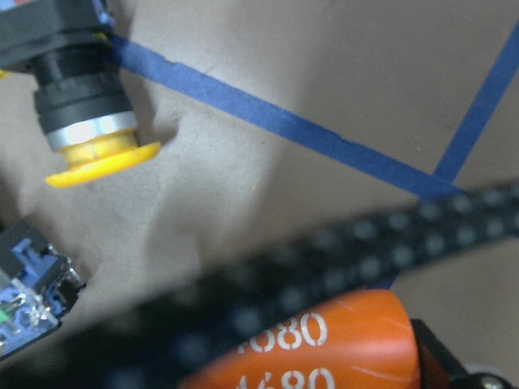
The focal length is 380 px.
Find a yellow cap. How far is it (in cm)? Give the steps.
Location: (105, 156)
Endpoints: (95, 138), (107, 175)
Size in the image = √((107 − 95)² + (175 − 138)²) = 39 px
Physical size ≈ 1.2 cm
Depth = focal length × physical size / size in the image = 380 × 1.2 / 39 = 11.7 cm
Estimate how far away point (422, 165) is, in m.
0.155
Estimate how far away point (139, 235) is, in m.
0.160
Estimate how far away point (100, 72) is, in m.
0.120
